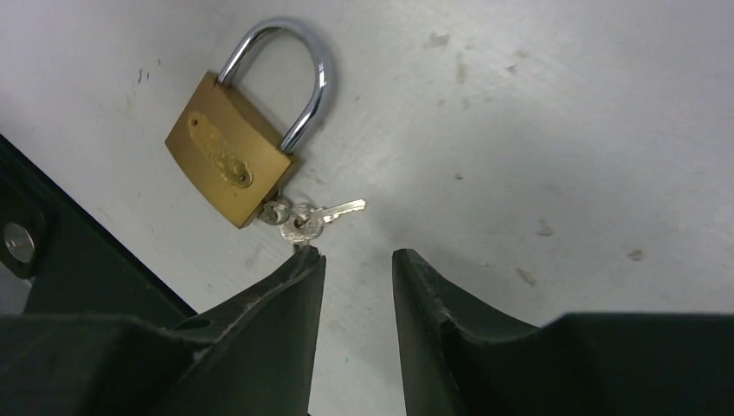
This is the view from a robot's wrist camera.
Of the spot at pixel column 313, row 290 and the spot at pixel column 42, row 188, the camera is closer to the spot at pixel column 313, row 290.
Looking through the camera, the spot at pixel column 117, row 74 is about 0.222 meters away.
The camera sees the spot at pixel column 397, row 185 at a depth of 0.184 meters.
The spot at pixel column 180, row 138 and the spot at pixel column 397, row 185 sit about 0.120 meters from each other.
